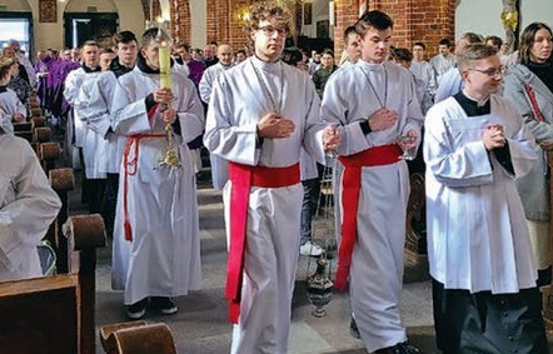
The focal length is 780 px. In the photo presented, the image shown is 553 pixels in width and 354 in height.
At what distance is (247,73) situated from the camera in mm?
4022

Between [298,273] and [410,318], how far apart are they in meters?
1.38

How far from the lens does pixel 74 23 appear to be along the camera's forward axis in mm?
31247

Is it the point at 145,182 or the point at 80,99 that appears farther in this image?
the point at 80,99

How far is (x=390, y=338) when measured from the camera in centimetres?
434

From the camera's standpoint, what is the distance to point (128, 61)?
19.8 ft

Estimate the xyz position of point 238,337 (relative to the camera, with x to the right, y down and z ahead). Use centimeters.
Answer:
(-19, 80, 391)

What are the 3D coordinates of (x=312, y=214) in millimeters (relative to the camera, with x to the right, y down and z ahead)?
(380, 401, 8361)

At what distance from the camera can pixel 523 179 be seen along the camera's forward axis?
5371 mm

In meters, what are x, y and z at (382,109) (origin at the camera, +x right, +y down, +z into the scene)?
(0.58, -0.37, 4.33)

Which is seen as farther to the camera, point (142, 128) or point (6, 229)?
point (142, 128)

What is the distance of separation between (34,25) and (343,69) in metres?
28.4

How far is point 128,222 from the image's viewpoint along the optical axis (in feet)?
17.8

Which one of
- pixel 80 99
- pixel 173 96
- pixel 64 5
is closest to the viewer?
pixel 173 96

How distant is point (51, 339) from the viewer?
2.33 m

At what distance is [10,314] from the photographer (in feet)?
7.29

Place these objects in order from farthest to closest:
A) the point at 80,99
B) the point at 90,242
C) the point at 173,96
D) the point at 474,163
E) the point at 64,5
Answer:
the point at 64,5 → the point at 80,99 → the point at 173,96 → the point at 474,163 → the point at 90,242

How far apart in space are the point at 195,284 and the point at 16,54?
24.9 ft

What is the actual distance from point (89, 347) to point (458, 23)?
68.1ft

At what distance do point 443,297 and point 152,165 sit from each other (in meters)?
2.18

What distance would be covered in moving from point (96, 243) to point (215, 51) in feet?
43.9

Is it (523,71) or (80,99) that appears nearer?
(523,71)

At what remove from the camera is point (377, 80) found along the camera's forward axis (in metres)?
4.54
